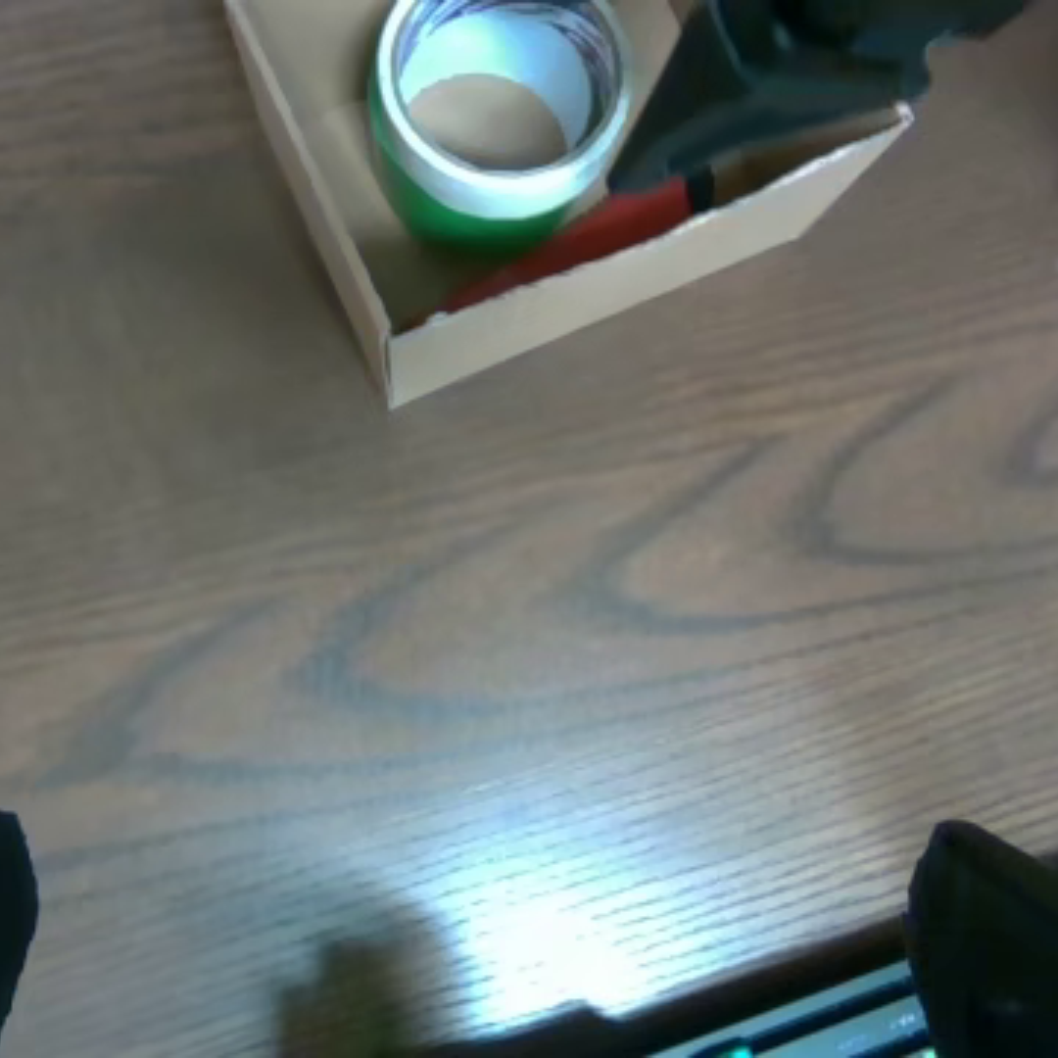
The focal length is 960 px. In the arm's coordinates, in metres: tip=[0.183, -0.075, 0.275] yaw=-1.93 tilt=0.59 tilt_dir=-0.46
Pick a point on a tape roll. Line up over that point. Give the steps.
Tape roll: pixel (548, 45)
Going straight down, the gripper lands at: (413, 710)
Gap right in the picture ~ 0.048 m
Gap up in the picture ~ 0.254 m
Picture right, in the arm's axes = (cos(yaw), sin(yaw)) = (cos(-1.93), sin(-1.93)) = (-0.352, -0.936)
Picture up, in the arm's axes = (-sin(yaw), cos(yaw)) = (0.936, -0.352)
Move = gap right * picture right + gap up * picture up = 0.048 * (-0.352, -0.936) + 0.254 * (0.936, -0.352) = (0.221, -0.134) m
Target = tip + move = (0.183, -0.075) + (0.221, -0.134) = (0.404, -0.209) m
Length of the move = sqrt(0.221**2 + (-0.134)**2) = 0.258 m
Lined up before the move (within 0.02 m)? 0.258 >= 0.02, so no
